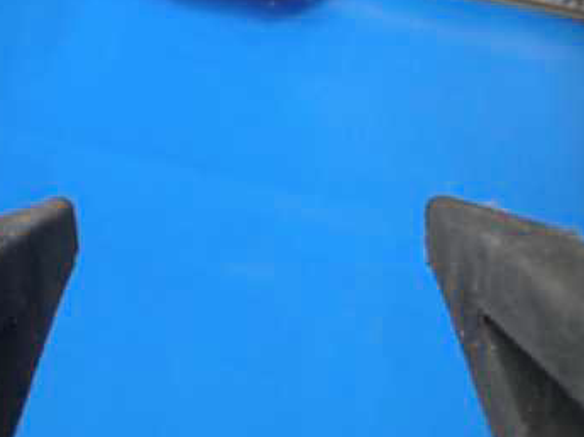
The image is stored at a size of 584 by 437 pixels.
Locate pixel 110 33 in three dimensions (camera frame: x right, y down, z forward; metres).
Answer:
(-0.105, -0.108, 0.635)

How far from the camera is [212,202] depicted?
55.3 cm

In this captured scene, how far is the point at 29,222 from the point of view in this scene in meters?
0.135

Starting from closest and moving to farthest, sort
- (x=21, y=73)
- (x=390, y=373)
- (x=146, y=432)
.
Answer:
1. (x=146, y=432)
2. (x=390, y=373)
3. (x=21, y=73)

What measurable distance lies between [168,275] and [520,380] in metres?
0.389

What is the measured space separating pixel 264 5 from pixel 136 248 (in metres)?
0.237

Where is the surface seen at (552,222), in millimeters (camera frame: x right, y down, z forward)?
(142, 2, 604)

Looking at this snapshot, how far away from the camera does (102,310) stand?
48.3 centimetres

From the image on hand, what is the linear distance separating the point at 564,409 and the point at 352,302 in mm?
404

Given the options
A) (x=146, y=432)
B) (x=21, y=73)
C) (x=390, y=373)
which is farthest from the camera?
(x=21, y=73)

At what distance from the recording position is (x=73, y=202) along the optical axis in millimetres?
526

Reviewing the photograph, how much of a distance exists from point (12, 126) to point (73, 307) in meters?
0.122

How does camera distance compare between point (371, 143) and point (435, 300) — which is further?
point (371, 143)

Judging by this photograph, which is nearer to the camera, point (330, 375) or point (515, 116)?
point (330, 375)

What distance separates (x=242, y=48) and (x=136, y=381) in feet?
0.857

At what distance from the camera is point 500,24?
72.9 centimetres

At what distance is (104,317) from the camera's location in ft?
1.577

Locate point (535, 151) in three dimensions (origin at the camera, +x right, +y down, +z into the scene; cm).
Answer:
(14.2, -3.9, 64.4)

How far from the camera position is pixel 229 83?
2.062 feet

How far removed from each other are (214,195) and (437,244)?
0.408 metres

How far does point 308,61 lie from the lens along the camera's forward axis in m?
0.659

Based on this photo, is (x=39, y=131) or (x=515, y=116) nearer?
(x=39, y=131)

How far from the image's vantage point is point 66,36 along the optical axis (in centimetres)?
62.2
